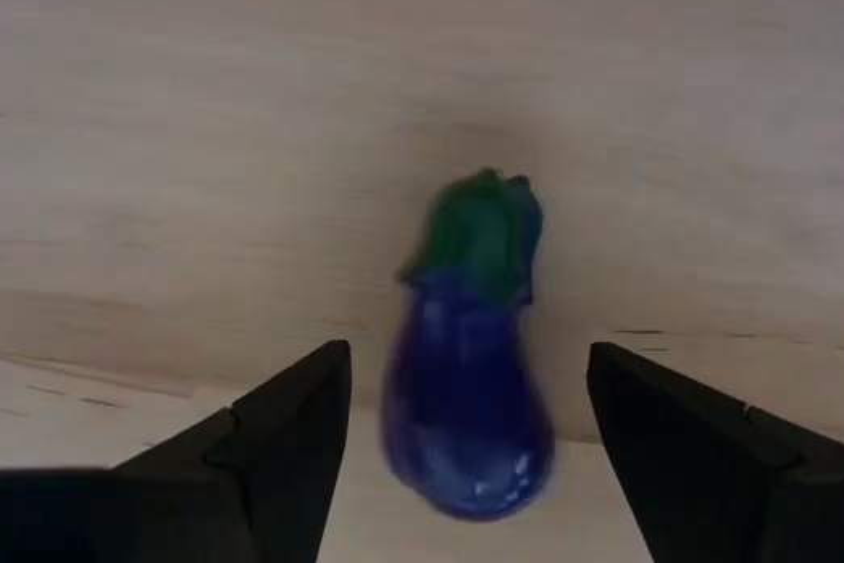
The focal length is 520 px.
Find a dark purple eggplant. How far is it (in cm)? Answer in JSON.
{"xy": [467, 408], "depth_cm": 10.2}
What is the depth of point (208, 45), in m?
0.117
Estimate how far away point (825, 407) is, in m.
0.121
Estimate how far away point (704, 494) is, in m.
0.072
